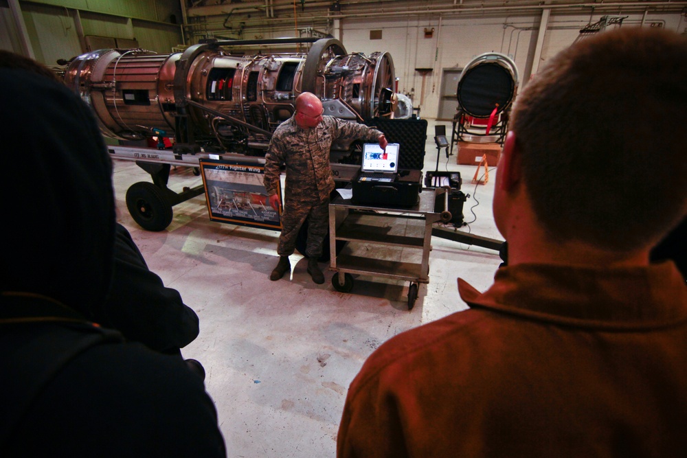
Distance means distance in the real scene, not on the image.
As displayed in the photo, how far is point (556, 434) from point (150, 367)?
1.95 feet

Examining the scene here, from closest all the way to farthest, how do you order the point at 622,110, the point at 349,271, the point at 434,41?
the point at 622,110 → the point at 349,271 → the point at 434,41

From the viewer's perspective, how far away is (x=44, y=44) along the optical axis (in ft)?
27.2

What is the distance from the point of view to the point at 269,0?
11.5 metres

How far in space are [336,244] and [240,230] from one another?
1508mm

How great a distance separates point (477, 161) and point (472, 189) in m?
1.73

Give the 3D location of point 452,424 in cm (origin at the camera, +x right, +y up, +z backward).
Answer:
(16, -28, -46)

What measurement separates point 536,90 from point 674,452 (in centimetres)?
52

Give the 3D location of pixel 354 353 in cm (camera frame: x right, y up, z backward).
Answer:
(8, -85, -221)

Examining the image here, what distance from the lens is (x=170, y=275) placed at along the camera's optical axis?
10.2ft

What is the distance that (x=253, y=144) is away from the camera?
3.51 metres

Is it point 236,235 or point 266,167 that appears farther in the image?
point 236,235

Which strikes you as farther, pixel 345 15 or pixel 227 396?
pixel 345 15

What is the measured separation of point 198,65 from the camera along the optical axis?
3.62 m

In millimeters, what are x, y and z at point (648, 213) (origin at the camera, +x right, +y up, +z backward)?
(415, 21, -440)

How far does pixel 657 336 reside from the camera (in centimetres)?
42

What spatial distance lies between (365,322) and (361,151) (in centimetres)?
141

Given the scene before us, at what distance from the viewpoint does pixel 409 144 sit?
2953mm

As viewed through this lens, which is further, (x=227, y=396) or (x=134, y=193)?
(x=134, y=193)

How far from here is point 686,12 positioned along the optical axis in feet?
27.9

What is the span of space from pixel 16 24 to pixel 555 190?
37.5ft

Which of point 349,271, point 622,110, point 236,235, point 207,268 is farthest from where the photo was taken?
point 236,235

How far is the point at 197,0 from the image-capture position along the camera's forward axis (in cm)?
1220
